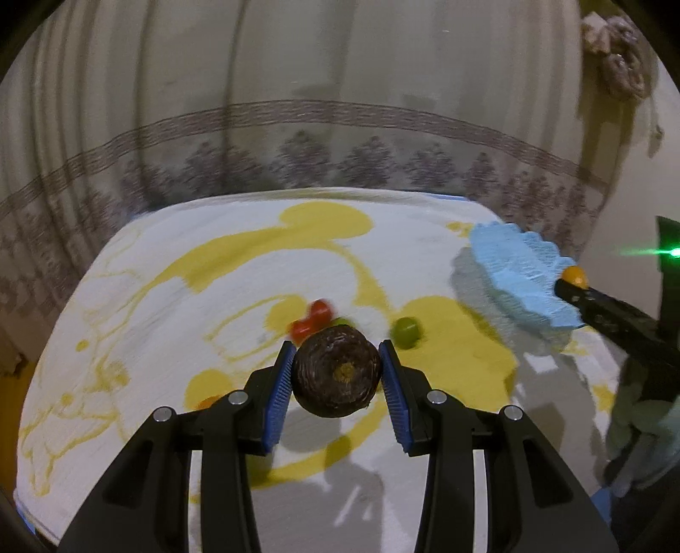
Point to the cloth-covered counter. Answer in JSON.
=> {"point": [128, 272]}
Camera-to-curtain @ (298, 106) range (m)? Answer in JSON.
=> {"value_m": 0.431}
